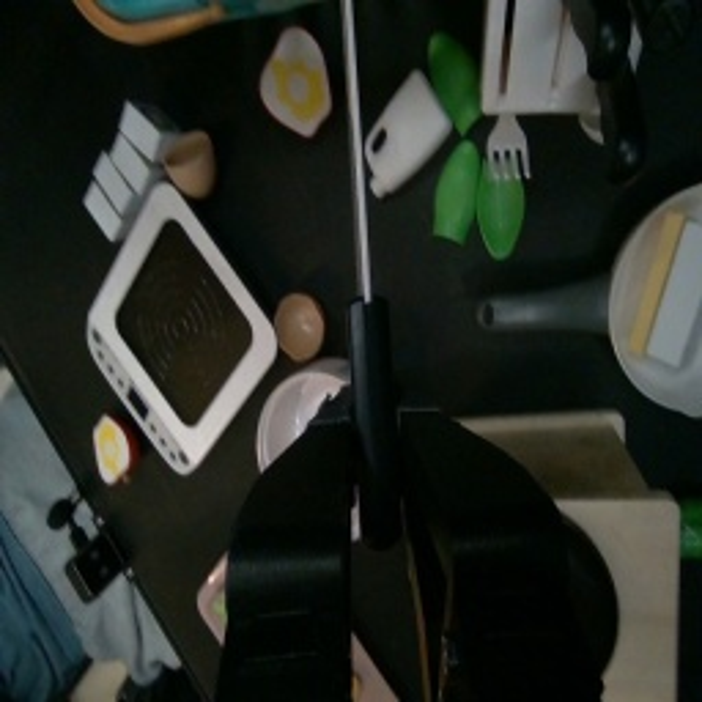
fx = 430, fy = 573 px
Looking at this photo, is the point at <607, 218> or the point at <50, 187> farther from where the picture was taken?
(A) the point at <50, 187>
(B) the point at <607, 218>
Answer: A
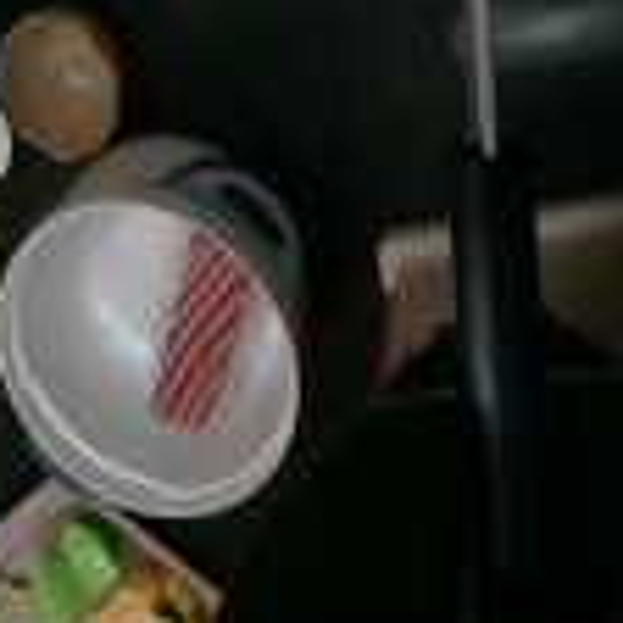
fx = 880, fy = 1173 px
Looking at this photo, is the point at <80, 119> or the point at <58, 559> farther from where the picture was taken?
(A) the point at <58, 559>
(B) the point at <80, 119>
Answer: A
